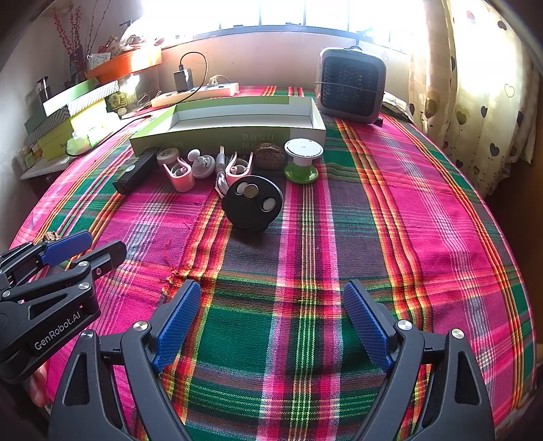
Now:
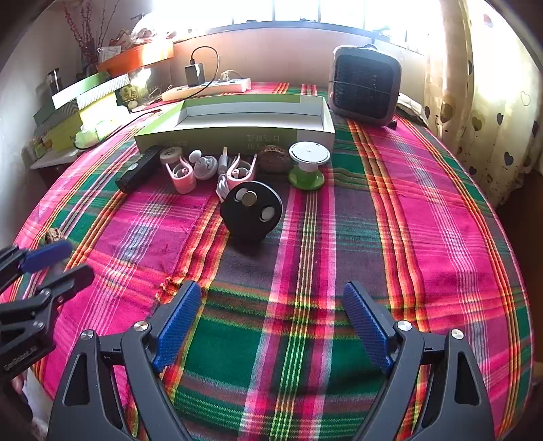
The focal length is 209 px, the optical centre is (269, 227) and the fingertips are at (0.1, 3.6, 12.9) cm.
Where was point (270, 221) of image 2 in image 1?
[272, 211]
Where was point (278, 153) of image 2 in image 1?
[273, 150]
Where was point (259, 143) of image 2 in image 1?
[254, 142]
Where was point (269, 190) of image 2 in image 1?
[269, 182]
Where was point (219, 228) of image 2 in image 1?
[222, 222]
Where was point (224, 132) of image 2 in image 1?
[219, 132]
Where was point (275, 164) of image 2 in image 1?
[271, 161]
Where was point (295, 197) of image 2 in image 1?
[291, 190]
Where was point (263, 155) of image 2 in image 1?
[258, 153]
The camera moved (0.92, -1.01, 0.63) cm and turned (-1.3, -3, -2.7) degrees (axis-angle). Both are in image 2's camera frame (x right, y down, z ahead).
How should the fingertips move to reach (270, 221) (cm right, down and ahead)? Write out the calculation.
Same point in image 1: (272, 211)
Lens distortion: small
With the camera's turn undone = (272, 211) rotated by (1.3, 3, 2.7) degrees = (284, 207)
Disparity in x = 284 - 270 = 14 px
Pixels from centre = 284 - 269 = 15 px
Depth = (focal length * move right - pixels from centre * move ahead) / disparity = (209 * 0.92 - 15 * 0.63) / 14 = (192.28 - 9.45) / 14 = 182.83 / 14 = 13.1 cm
Right of the camera = (x - centre x) * depth / focal length = (270 - 269) * 13.1 / 209 = 0.1 cm
Down from the camera = (y - centre y) * depth / focal length = (221 - 227) * 13.1 / 209 = -0.4 cm
From the fingertips = (right, down, depth) - fingertips = (0.1, -0.4, 13.1) - (0.1, 3.6, 12.9) = (0.0, -4.0, 0.2) cm
Between the fingers? no
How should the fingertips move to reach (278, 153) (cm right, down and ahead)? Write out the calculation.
Same point in image 1: (273, 150)
Lens distortion: small
With the camera's turn undone = (273, 150) rotated by (1.3, 3, 2.7) degrees = (288, 145)
Disparity in x = 288 - 278 = 10 px
Pixels from centre = 288 - 269 = 19 px
Depth = (focal length * move right - pixels from centre * move ahead) / disparity = (209 * 0.92 - 19 * 0.63) / 10 = (192.28 - 11.97) / 10 = 180.31 / 10 = 18.0 cm
Right of the camera ≈ 0.8 cm
Down from the camera ≈ -6.6 cm
From the fingertips = (right, down, depth) - fingertips = (0.8, -6.6, 18.0) - (0.1, 3.6, 12.9) = (0.7, -10.2, 5.1) cm
Between the fingers? no
